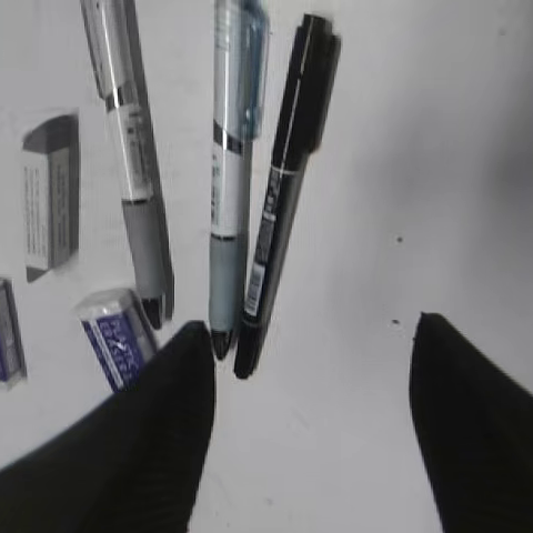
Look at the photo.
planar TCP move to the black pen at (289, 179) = Left: 0.7cm; up: 1.7cm.
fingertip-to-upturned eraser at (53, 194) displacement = Left: 9.0cm; up: 1.0cm; forward: 8.7cm.
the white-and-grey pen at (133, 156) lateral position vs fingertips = Left: 6.0cm.
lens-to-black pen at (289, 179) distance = 18.6cm.
